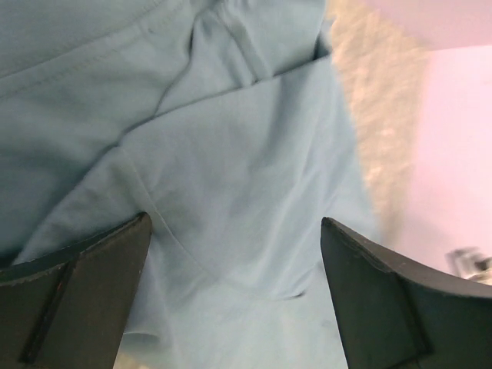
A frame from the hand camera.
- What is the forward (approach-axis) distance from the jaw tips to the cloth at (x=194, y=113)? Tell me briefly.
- About 44 mm.
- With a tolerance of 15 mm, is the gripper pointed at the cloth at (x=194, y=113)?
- No.
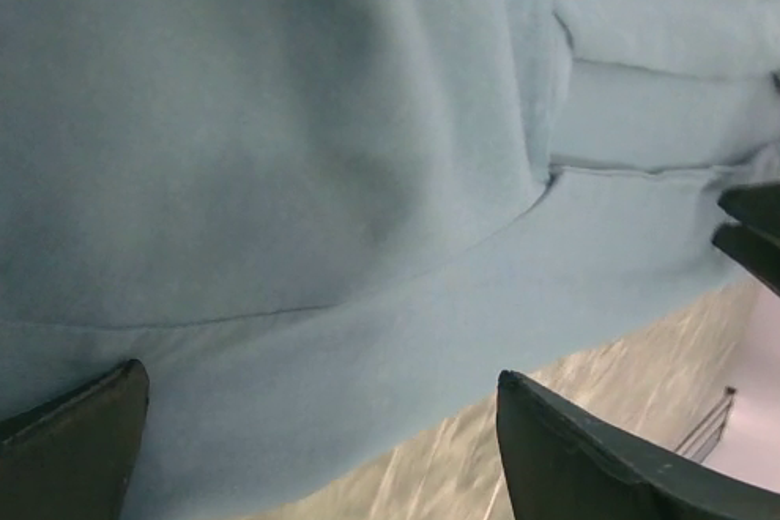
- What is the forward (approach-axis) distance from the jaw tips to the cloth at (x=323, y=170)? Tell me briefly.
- About 55 mm.
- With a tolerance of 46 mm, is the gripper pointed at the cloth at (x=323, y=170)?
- Yes.
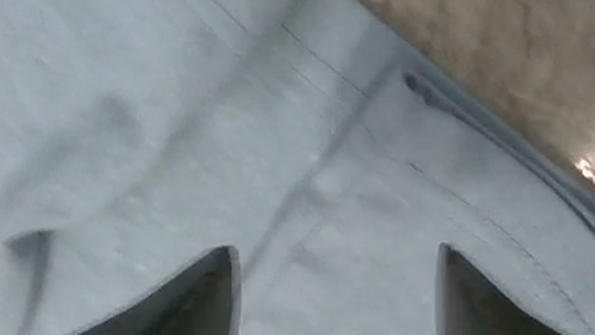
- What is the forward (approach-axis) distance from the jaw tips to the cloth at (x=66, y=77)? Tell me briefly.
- About 60 mm.
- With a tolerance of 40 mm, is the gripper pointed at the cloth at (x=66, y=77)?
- No.
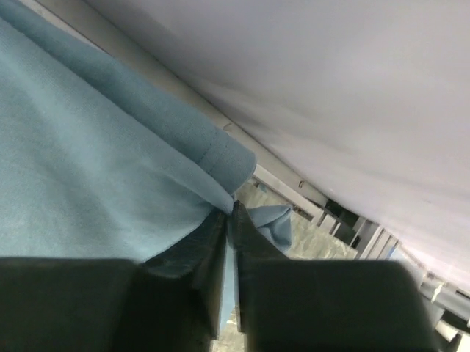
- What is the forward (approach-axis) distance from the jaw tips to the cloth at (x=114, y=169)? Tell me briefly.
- About 13 mm.
